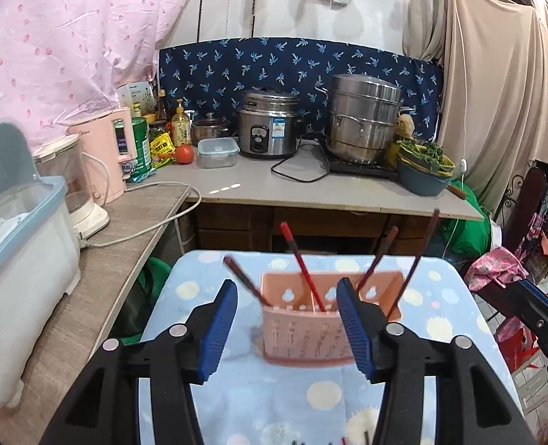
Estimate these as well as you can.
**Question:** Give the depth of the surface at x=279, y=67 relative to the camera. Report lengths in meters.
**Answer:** 0.946 m

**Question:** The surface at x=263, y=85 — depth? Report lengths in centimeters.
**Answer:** 100.4 cm

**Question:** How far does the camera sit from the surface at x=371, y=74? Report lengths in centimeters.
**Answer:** 93.0 cm

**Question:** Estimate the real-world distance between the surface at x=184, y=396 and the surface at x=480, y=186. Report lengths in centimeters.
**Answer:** 161.1 cm

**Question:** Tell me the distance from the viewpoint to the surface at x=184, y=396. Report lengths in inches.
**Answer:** 2.0 in

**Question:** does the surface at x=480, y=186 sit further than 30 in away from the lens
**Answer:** yep

